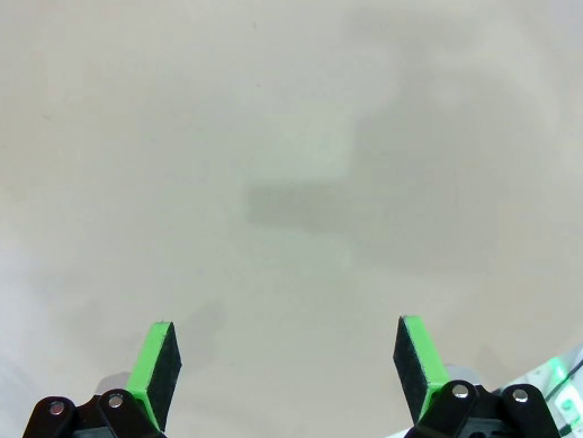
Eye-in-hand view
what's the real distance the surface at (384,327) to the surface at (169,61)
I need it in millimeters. roughly 244 mm
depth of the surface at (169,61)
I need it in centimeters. Close to 25.5 cm.
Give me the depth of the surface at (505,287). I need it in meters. Around 0.271 m.
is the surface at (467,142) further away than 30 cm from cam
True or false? false
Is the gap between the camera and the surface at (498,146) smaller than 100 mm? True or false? false
